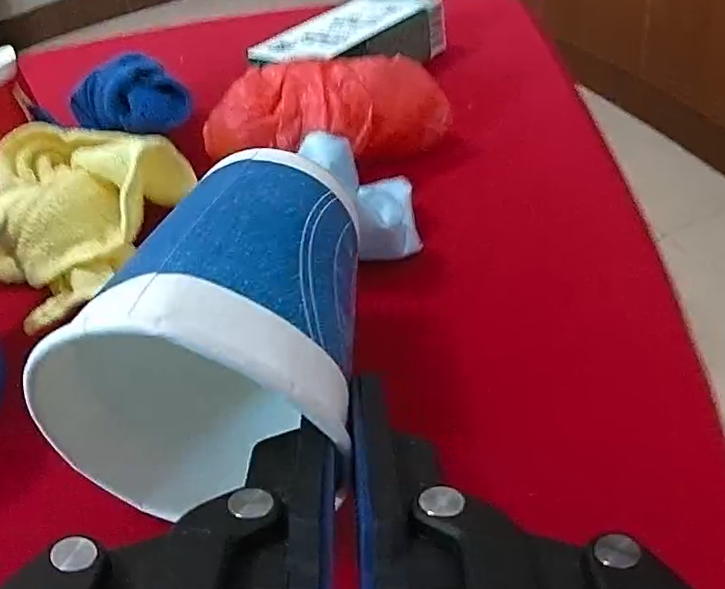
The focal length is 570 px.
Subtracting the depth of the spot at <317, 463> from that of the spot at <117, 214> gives twelve centimetres.
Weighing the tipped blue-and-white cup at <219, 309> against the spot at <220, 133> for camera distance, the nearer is the tipped blue-and-white cup at <219, 309>.
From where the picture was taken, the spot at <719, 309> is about seventy-five centimetres away.
